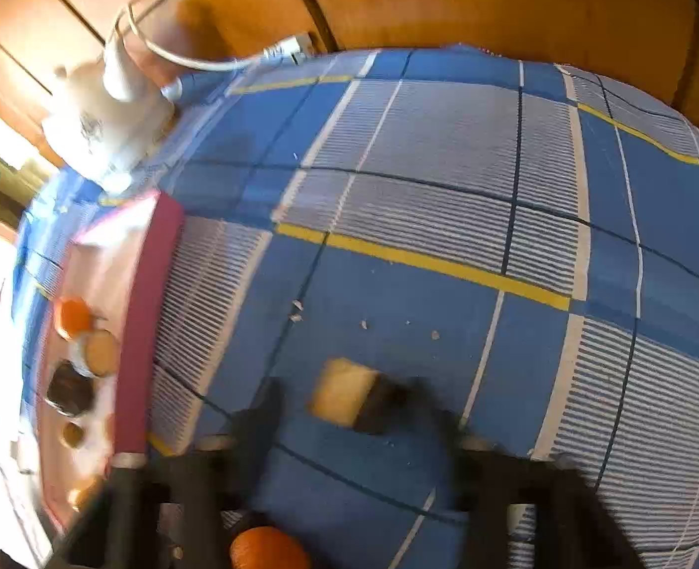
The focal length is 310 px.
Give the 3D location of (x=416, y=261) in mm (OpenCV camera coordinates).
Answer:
(33, -11, 146)

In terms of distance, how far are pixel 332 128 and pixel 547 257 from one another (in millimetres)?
164

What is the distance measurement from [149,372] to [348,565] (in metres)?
0.164

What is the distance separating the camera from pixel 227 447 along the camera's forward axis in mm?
70

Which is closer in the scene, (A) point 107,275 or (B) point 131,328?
(B) point 131,328

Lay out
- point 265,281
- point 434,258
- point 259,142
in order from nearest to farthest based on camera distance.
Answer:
point 434,258 → point 265,281 → point 259,142

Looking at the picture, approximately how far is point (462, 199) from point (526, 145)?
6.3cm

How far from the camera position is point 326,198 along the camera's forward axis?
177 millimetres

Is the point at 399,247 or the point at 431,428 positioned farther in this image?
the point at 399,247

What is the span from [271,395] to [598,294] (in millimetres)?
152

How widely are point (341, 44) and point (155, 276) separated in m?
0.306

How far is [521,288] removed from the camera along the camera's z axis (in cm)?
12.6

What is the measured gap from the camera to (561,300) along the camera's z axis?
11.8 cm

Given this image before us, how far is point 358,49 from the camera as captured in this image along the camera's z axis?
10.43 inches

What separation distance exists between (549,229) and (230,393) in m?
0.188

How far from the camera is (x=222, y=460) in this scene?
65 mm

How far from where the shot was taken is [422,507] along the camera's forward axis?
10.3 centimetres

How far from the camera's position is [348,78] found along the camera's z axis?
0.734 feet

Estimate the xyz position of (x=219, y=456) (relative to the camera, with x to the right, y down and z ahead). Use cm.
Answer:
(-3.4, 4.5, 6.6)

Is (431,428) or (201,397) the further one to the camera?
(201,397)

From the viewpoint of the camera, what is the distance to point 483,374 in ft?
0.390

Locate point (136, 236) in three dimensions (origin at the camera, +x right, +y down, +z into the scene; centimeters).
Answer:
(-19.0, -4.6, 22.4)

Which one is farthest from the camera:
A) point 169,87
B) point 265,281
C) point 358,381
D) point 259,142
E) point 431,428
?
point 169,87
